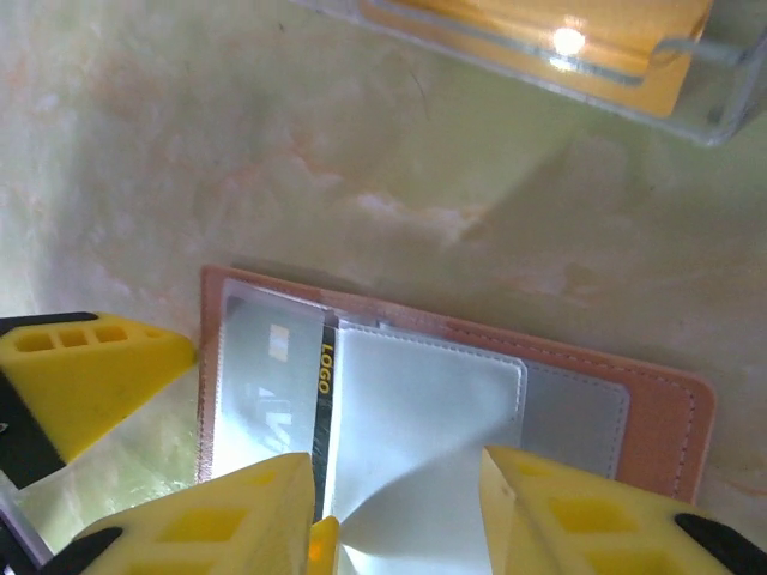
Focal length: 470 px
(1) If the black card at <321, 371> and the orange card at <538, 36> were lined up directly in front of the lens without changing how far each is from it, which would stay fully visible, the black card at <321, 371> or the orange card at <538, 36>?
Solution: the orange card
(2) If the orange card at <538, 36> were pushed directly toward the centre of the photo, which way would it move in the image, right or left?
Solution: left
(3) Turning the photo upside down by flipping it top to bottom, on which side would the card holder at <653, 407> appear, right or left?
Solution: right
(4) Sweeping your eyes across the image from left to right, which do you reach first, the black card at <321, 371> or the orange card at <538, 36>?
Solution: the black card
(5) With only the camera's flash lighting them and equally reflective surfaces, which should I tell someone will look brighter, the orange card at <538, 36> or the black card at <321, 371>?
Solution: the orange card
